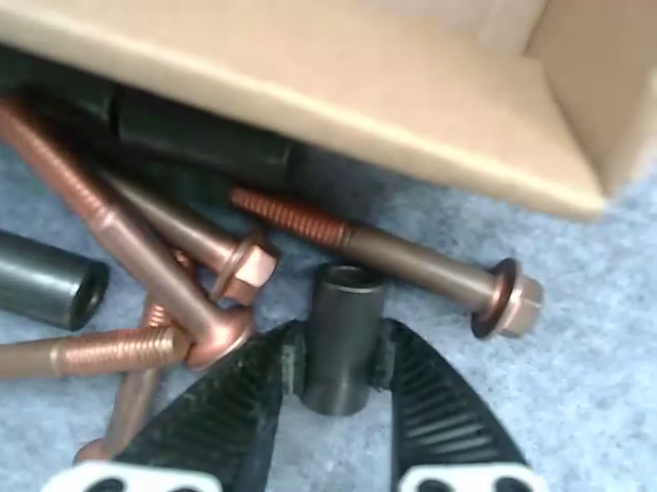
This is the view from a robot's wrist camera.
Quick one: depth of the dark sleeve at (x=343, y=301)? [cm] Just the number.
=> 10.5
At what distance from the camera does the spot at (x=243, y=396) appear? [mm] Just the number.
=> 95
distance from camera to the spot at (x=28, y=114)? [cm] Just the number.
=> 9.9
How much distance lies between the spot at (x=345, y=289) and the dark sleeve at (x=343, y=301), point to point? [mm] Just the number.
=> 3
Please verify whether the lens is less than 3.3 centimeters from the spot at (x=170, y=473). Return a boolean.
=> false
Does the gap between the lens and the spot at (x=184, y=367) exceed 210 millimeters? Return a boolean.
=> false
